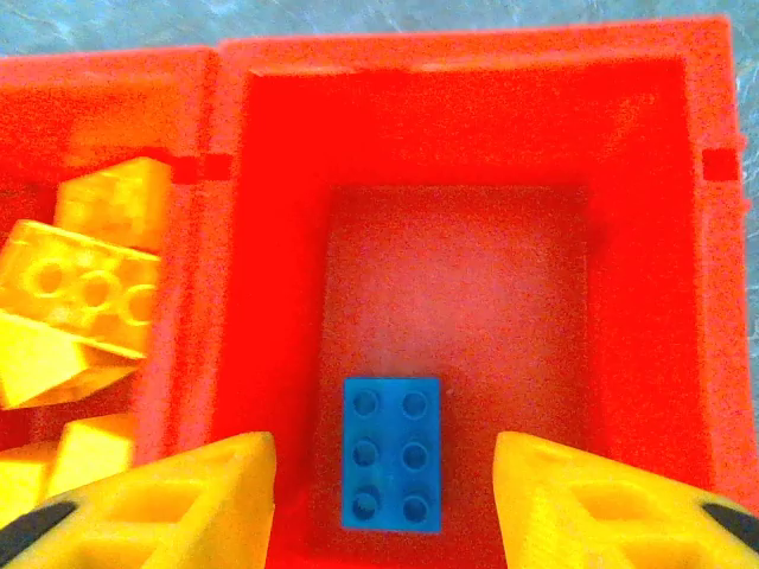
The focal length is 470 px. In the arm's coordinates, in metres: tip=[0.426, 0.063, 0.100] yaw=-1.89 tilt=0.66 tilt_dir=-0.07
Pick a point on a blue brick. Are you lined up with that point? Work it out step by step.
Blue brick: at (391, 452)
Spot straight below the gripper: (418, 423)
Error right in the picture ≈ -0.009 m
Error up in the picture ≈ -0.009 m
Picture right, in the arm's axes = (cos(yaw), sin(yaw)) = (cos(-1.89), sin(-1.89)) = (-0.314, -0.949)
Picture up, in the arm's axes = (-sin(yaw), cos(yaw)) = (0.949, -0.314)
Move = error right × picture right + error up × picture up = -0.009 × (-0.314, -0.949) + (-0.009) × (0.949, -0.314) = (-0.006, 0.011) m
New position = tip + move = (0.426, 0.063) + (-0.006, 0.011) = (0.420, 0.074) m
Distance to move = √((-0.006)² + 0.011²) = 0.013 m
Lined up (within 0.02 m)? 0.013 < 0.02, so yes
